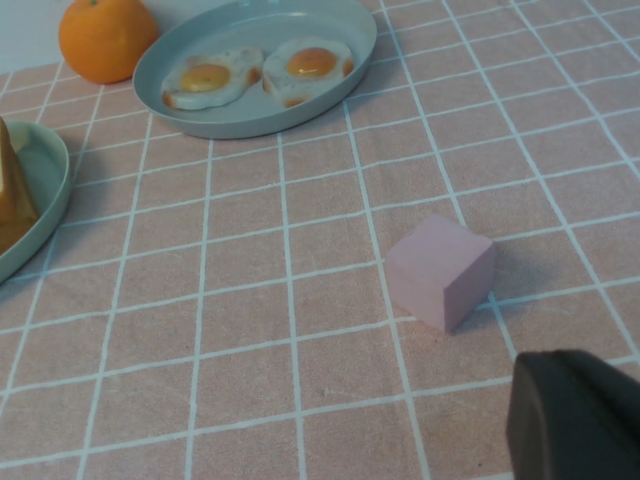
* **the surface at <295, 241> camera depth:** 342 millimeters
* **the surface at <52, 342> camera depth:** 320 millimeters
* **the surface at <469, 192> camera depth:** 346 millimeters
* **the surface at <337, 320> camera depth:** 297 millimeters
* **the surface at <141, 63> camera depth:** 488 millimeters
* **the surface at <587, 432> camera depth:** 80 millimeters
